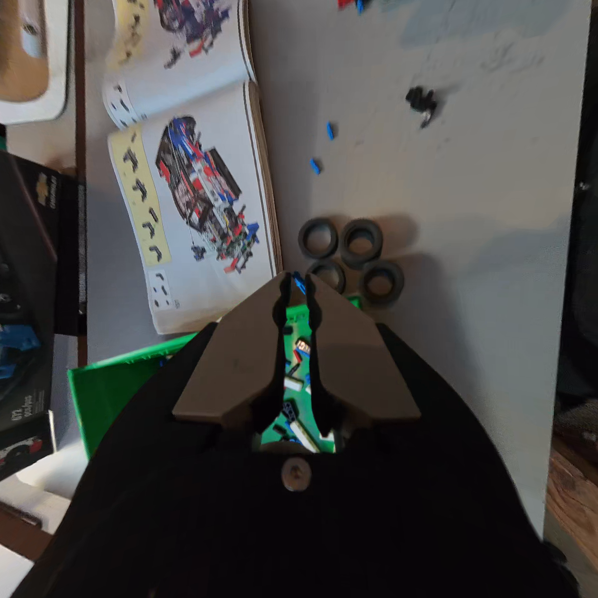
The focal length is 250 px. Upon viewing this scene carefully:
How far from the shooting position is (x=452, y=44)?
0.238 meters

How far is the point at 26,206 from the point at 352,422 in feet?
1.684

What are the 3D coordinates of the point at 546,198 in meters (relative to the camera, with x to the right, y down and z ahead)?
(0.220, -0.089, 0.224)

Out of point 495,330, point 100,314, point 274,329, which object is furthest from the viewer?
point 100,314

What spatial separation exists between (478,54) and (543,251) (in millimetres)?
192

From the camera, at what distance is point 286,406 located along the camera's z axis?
0.291 meters

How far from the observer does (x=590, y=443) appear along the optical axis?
2.279 feet

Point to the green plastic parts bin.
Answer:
(106, 382)

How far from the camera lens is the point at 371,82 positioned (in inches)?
10.22

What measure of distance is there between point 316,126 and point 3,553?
696mm

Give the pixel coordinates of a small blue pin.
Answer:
(299,281)

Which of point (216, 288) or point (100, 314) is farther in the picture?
point (100, 314)

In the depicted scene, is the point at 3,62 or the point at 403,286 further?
the point at 3,62

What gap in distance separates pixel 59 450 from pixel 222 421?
1.824ft

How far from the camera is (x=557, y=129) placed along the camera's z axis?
8.65 inches

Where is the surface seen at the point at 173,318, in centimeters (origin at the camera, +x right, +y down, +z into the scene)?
(-16.7, 2.5, 33.4)

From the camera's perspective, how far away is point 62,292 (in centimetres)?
39.6

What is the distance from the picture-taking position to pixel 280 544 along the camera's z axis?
41mm

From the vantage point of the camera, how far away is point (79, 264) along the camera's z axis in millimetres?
387
